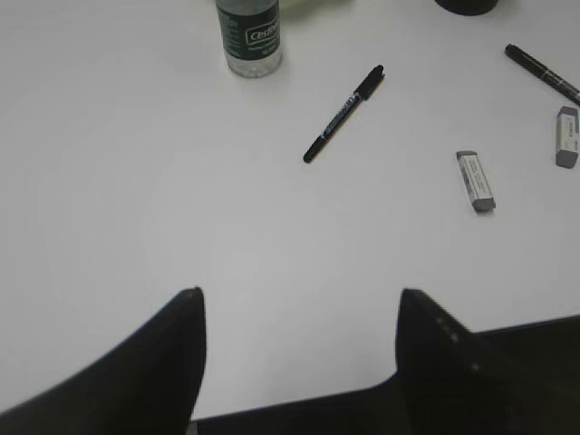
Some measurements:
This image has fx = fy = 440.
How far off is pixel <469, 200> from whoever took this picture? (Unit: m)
0.396 m

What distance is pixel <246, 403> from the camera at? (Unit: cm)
31.3 cm

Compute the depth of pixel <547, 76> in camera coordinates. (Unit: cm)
46.2 cm

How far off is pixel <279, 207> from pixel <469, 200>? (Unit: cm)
16.8 cm

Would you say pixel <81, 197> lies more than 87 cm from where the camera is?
No

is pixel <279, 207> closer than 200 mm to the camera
No

